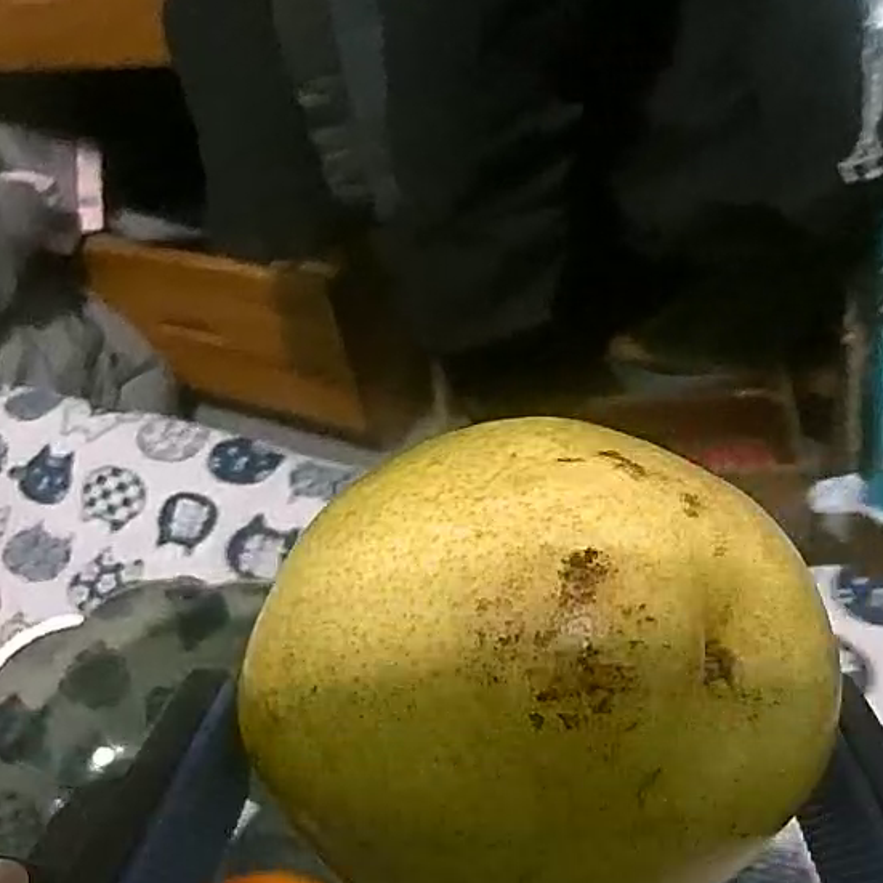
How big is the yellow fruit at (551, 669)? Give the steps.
Physical size: about 5.6 cm
Endpoints: (342, 879), (733, 488)
Size in the image = sqrt((733 - 342)^2 + (879 - 488)^2) = 553 px
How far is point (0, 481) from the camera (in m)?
0.508
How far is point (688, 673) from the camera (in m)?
0.083
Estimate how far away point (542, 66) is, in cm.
50.9
